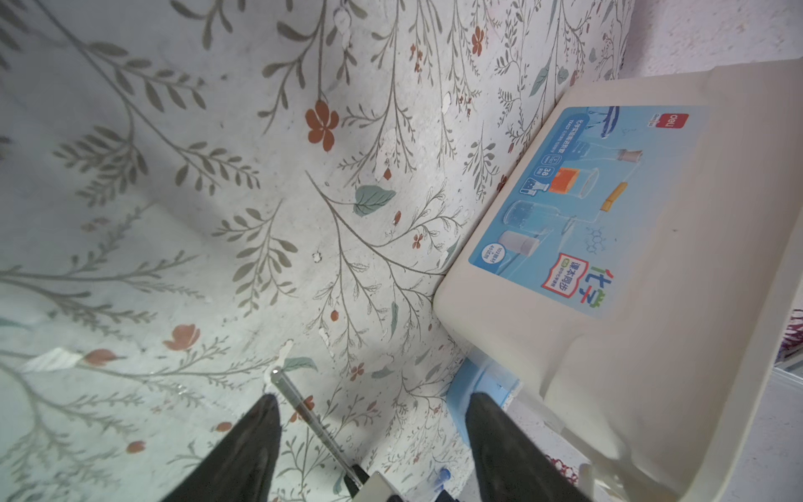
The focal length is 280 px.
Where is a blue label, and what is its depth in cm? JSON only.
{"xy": [567, 234], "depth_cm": 21.1}
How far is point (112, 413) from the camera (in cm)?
11.0
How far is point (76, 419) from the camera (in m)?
0.102
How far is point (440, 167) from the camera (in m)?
0.198
